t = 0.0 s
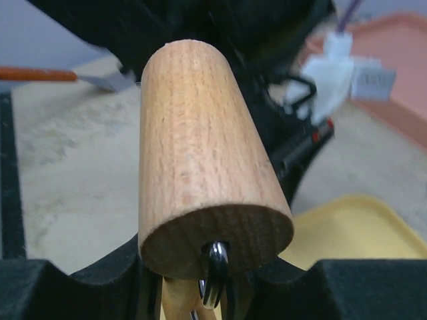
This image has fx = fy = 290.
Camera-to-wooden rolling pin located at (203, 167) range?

0.052 m.

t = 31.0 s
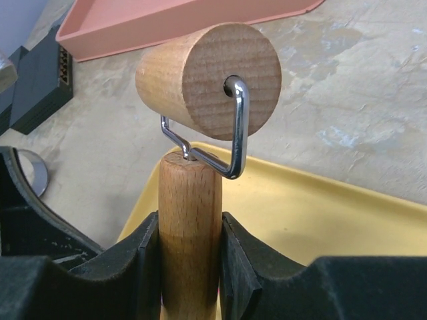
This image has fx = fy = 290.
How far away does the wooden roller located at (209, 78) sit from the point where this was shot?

0.073 m.

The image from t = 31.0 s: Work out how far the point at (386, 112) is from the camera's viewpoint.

0.178 m.

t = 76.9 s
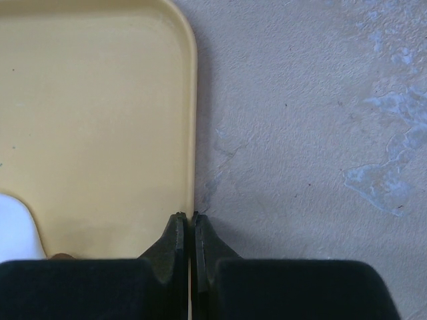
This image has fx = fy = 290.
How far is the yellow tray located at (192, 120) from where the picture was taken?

0.147 m.

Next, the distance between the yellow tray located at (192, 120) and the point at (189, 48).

0.035 m.

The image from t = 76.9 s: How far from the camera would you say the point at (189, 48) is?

0.143 m.

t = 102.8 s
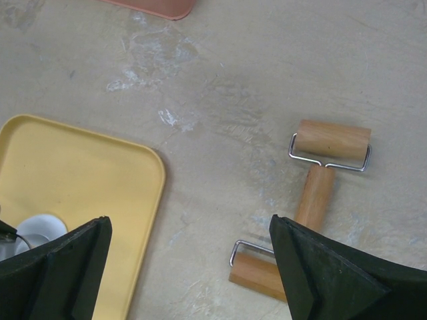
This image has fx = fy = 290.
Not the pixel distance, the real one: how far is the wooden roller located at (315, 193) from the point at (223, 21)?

0.215 m.

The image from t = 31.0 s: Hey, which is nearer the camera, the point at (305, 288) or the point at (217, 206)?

The point at (305, 288).

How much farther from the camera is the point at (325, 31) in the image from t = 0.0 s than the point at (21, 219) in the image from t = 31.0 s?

0.397 m.

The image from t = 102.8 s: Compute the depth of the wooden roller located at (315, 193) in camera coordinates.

0.269 m.

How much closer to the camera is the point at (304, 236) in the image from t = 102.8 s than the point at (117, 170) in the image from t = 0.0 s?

0.270 m.

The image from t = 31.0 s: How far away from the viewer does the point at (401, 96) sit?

0.178 m.

